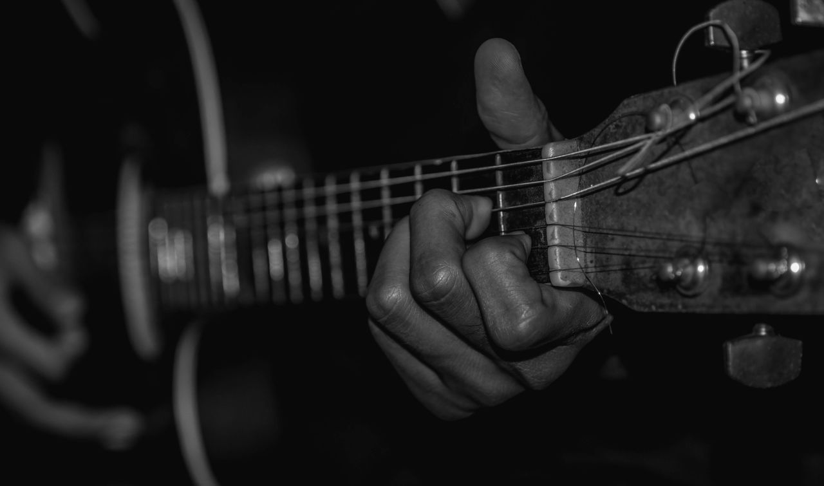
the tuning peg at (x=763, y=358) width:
2 cm
